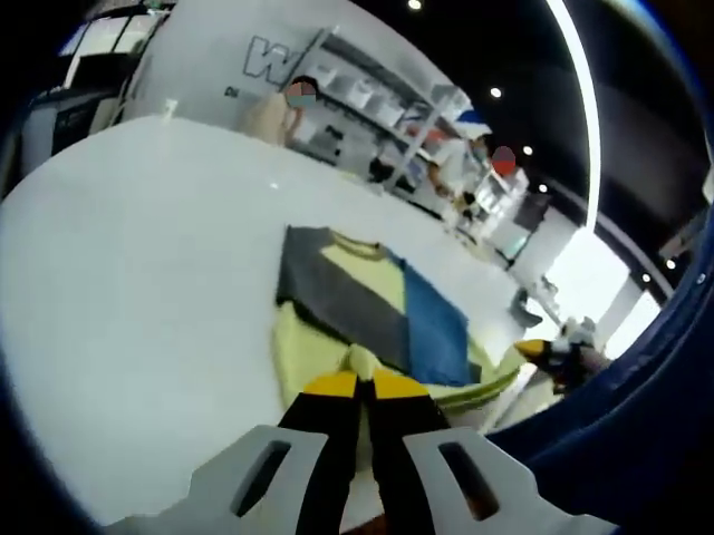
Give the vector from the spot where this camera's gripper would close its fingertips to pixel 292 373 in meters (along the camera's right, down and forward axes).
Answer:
(-0.043, 0.017, 0.014)

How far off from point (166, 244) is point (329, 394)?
176 millimetres

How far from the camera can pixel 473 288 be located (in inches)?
17.96

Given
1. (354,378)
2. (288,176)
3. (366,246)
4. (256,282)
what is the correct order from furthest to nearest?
1. (288,176)
2. (366,246)
3. (256,282)
4. (354,378)

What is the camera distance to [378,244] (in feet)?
1.101

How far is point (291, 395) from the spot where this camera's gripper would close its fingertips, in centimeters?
4.9

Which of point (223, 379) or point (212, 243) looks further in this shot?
point (212, 243)

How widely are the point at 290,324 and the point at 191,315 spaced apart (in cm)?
7.3

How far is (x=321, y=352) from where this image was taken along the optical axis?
16.4 cm

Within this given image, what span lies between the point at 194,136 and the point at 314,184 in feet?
0.876

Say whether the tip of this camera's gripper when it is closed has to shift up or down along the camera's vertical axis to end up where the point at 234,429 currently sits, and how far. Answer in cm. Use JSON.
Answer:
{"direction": "down", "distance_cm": 3.6}

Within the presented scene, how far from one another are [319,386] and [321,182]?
41.5 cm

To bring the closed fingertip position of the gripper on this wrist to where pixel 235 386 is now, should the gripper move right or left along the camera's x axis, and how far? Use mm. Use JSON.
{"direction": "left", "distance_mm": 72}

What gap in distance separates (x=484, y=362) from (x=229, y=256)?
311 millimetres

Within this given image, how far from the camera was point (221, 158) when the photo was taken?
0.301 m

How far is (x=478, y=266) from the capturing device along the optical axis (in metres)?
0.622

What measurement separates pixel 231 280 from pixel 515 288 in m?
0.888

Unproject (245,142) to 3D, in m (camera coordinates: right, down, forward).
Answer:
(-0.251, -0.271, 0.413)

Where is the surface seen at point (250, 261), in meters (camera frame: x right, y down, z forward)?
(-0.099, -0.007, 0.193)

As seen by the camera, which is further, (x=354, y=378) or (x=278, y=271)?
(x=278, y=271)

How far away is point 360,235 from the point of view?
34.6cm

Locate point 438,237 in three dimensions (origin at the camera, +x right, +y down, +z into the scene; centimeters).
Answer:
(19.6, -8.0, 59.1)

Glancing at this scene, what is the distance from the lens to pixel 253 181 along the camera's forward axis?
0.991ft

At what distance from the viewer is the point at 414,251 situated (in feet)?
1.373

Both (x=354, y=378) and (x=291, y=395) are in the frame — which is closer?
(x=354, y=378)

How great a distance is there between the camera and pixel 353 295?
0.737ft

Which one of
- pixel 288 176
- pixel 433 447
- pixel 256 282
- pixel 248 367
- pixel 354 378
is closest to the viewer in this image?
pixel 433 447
